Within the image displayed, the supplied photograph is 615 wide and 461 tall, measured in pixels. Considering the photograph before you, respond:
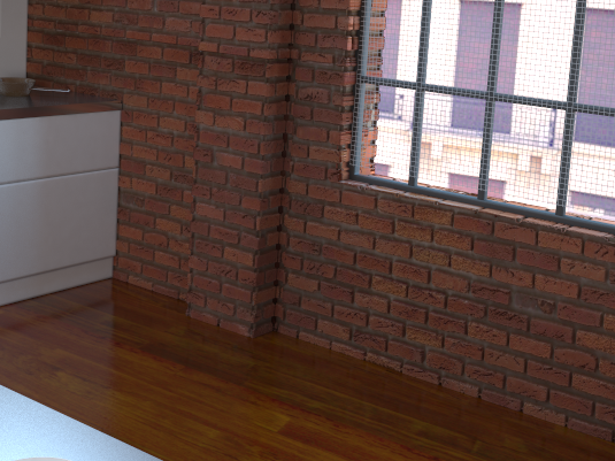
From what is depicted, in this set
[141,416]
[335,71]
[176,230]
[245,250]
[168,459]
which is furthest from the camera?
[176,230]

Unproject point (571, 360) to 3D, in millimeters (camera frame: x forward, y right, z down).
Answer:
(3545, 915, 445)

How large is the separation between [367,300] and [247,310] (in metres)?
0.54

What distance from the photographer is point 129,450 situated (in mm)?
1283

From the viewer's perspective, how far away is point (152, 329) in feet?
14.1

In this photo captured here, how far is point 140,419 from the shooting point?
3.48 meters

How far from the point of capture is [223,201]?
14.0 ft

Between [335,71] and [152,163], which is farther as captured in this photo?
[152,163]

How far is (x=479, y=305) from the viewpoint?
374 centimetres

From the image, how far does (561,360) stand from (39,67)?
2981 millimetres

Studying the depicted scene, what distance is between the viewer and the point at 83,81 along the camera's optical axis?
4.89 meters

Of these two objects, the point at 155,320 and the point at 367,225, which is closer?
the point at 367,225

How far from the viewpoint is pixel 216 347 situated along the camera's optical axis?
4.15 metres

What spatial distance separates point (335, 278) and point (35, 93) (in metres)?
1.76

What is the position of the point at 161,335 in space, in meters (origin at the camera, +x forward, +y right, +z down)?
(4.25, -0.60, 0.42)

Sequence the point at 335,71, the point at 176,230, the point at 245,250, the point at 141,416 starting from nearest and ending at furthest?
the point at 141,416
the point at 335,71
the point at 245,250
the point at 176,230

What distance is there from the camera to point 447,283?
150 inches

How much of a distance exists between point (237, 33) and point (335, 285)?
1096mm

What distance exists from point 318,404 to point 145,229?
59.4 inches

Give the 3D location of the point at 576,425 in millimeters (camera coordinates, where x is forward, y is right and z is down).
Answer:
(3579, 934, 673)

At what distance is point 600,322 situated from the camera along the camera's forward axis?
3.46 meters

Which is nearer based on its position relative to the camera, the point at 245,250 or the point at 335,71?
the point at 335,71

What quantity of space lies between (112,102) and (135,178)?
37 cm
